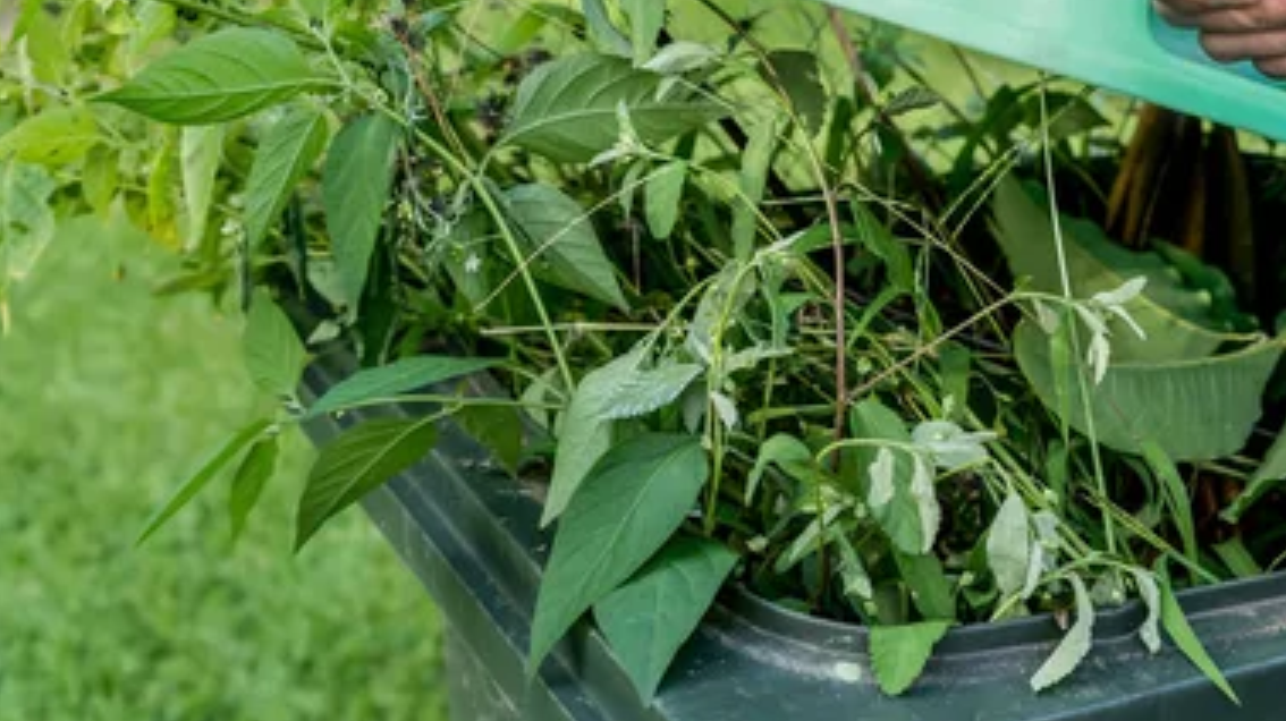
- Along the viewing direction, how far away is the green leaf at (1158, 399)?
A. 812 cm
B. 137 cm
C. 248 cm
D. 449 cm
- B
